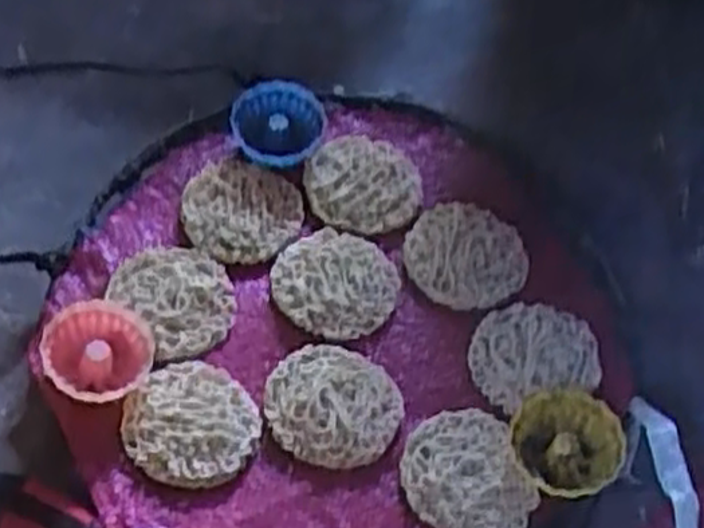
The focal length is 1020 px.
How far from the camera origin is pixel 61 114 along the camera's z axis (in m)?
0.711

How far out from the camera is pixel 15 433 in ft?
1.912

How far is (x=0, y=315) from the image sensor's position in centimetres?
61.2

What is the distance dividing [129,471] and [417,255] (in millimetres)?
220

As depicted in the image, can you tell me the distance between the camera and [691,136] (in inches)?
27.23

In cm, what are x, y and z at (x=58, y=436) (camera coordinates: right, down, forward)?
(-16.7, 9.8, 57.1)

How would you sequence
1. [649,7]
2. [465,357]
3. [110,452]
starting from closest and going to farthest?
[110,452], [465,357], [649,7]

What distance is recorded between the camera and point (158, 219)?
0.661 metres

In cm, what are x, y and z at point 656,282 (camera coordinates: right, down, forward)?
(19.8, 1.2, 67.6)

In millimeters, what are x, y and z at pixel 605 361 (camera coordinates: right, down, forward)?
(152, 59, 623)

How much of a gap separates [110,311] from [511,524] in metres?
0.256

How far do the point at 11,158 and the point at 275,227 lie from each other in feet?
0.675

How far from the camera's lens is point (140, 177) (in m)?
0.666

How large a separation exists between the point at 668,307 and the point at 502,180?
14.2cm

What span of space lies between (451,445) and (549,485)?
5.8 cm

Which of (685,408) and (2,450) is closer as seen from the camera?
(2,450)

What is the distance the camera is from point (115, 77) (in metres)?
0.731

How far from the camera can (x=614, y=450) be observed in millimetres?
577

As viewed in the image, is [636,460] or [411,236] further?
[411,236]

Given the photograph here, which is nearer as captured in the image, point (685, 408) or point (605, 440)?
point (605, 440)

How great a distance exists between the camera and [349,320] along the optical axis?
24.35 inches

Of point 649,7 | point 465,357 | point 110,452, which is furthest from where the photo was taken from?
point 649,7

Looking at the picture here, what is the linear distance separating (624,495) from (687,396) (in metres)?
0.096
